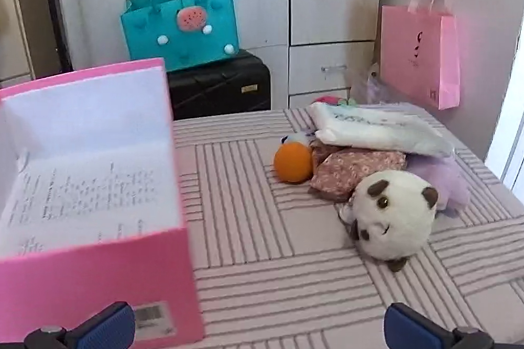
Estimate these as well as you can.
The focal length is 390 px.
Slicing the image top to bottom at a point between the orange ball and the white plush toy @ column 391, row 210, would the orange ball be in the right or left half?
left
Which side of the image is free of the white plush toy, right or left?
left
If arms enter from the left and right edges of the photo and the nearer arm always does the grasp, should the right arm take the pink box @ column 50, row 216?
no
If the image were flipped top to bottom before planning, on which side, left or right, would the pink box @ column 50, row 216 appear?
left
